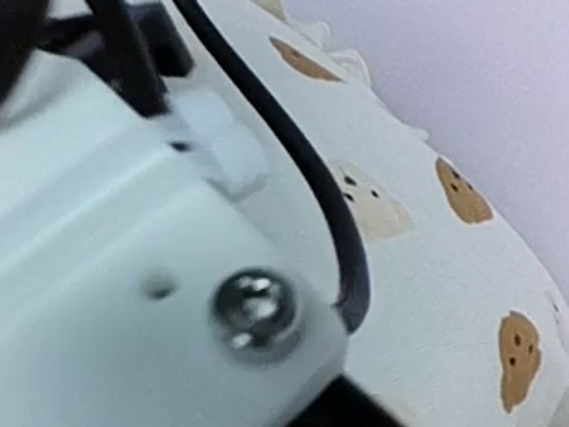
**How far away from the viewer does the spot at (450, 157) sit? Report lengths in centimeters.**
64.9 cm

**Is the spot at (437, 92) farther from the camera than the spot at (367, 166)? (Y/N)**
Y

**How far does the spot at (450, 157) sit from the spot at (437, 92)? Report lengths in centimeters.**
6.8 cm

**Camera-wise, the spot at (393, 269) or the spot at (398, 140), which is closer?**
The spot at (393, 269)

